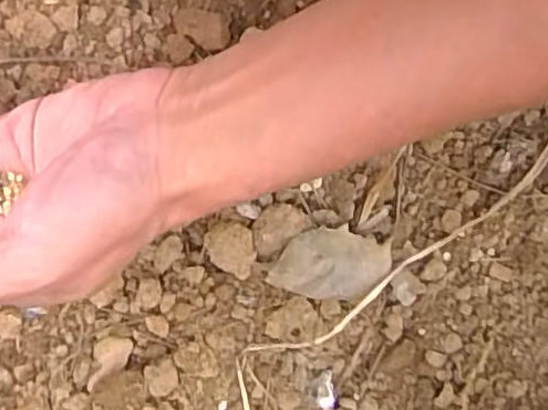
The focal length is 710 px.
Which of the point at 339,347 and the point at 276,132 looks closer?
the point at 276,132

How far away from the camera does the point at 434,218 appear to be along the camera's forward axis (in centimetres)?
38.4

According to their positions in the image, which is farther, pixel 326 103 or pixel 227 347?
pixel 227 347

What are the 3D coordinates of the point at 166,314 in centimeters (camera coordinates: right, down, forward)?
(-5.2, 5.3, 34.4)

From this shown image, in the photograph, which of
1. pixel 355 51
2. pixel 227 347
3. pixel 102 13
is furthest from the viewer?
pixel 102 13

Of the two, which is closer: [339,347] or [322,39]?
[322,39]

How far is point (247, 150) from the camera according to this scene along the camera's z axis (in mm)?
237

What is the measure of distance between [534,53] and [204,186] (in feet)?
0.37

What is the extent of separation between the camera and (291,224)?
0.34 m

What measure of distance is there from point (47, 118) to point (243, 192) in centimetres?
8.9

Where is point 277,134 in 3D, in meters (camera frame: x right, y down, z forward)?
(0.001, -0.023, 0.235)

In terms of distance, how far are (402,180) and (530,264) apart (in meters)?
0.08

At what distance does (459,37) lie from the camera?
220 mm

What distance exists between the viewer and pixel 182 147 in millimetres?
239

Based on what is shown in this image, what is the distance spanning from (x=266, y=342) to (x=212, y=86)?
152 millimetres

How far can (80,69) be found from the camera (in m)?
0.38

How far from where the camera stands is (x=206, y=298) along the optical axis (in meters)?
0.35

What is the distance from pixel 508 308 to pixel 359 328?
3.03 inches

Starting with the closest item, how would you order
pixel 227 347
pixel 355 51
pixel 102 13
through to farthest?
pixel 355 51, pixel 227 347, pixel 102 13

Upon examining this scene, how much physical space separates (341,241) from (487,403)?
0.10 m

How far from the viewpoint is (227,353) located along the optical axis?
0.34 metres

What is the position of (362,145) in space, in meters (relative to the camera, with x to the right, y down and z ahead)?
(0.029, -0.020, 0.235)

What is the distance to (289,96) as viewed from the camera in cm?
23.3
